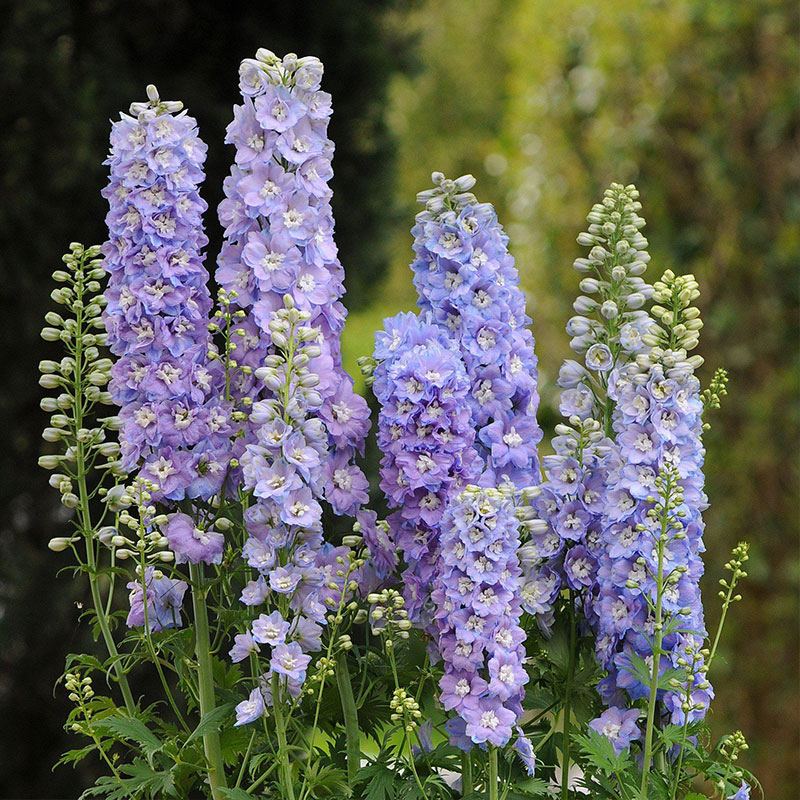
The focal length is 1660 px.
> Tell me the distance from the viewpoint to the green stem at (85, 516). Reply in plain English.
1.81 meters from the camera.
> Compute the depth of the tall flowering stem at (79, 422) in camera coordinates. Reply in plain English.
Roughly 1.81 meters from the viewpoint.
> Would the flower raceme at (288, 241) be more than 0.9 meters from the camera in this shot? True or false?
true
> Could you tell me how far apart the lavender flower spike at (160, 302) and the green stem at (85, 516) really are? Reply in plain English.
0.26 meters or so.
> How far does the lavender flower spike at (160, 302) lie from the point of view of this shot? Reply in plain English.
Looks like 1.74 meters.
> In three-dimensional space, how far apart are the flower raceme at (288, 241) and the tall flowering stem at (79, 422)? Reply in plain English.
About 0.32 meters.
